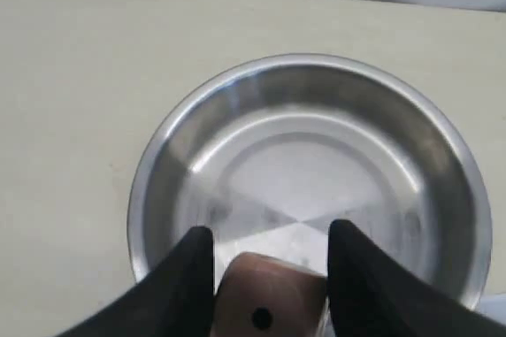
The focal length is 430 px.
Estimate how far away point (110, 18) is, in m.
0.330
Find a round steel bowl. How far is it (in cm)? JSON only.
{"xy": [290, 144], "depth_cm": 28.4}
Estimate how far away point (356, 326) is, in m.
0.092
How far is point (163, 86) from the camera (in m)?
0.307
